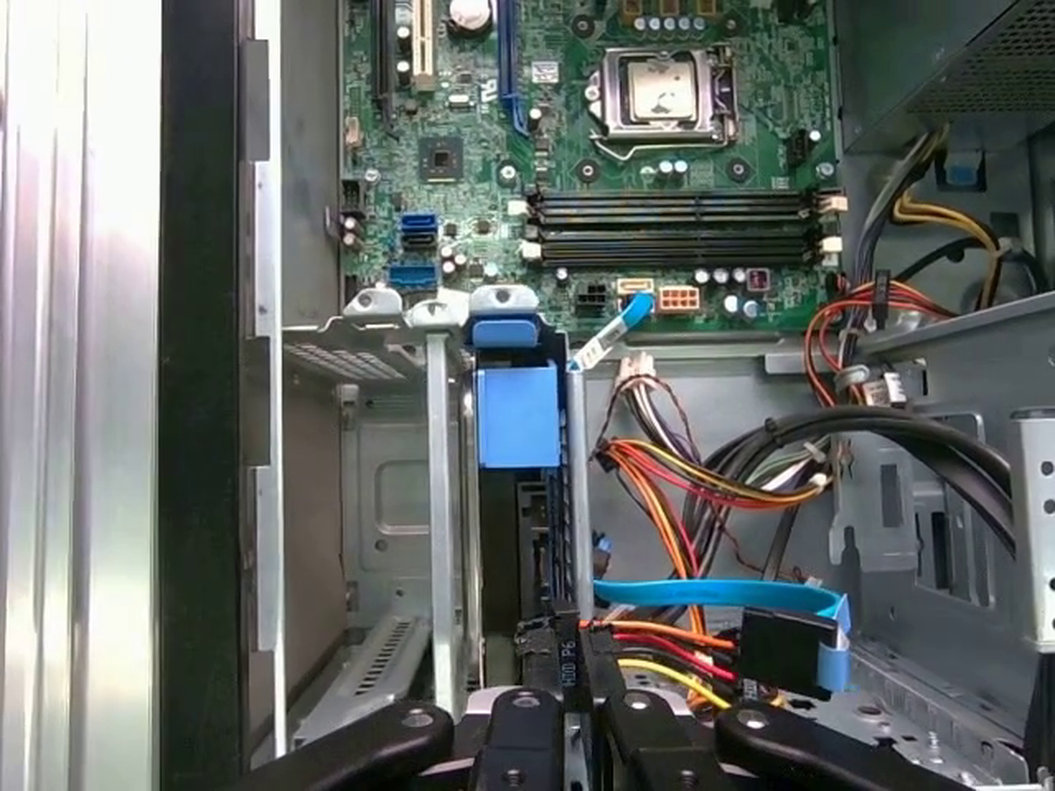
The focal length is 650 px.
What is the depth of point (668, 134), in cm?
32.3
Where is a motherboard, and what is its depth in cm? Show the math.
Location: (590, 152)
Endpoints: (343, 168), (838, 168)
Span in the image = 838 − 343 = 495 px
Physical span ≈ 24.8 cm
Depth = focal length × physical span / span in the image = 650 × 24.8 / 495 = 32.6 cm
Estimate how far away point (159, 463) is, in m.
0.154
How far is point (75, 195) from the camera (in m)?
0.332
